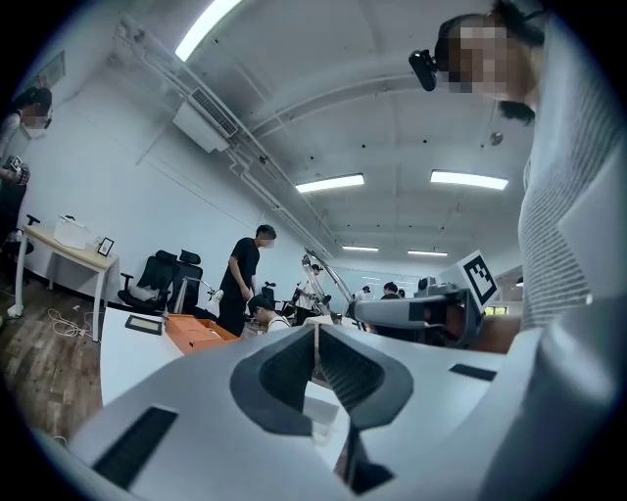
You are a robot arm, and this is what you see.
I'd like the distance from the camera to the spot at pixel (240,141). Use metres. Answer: 2.092 metres
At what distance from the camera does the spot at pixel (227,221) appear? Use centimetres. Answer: 274.4 centimetres
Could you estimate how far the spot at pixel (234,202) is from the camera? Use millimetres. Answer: 2847 millimetres
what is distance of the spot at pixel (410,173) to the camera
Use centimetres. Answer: 248.1 centimetres
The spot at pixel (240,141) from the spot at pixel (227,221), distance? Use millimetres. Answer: 1561 millimetres
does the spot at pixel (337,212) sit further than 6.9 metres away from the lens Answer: nope
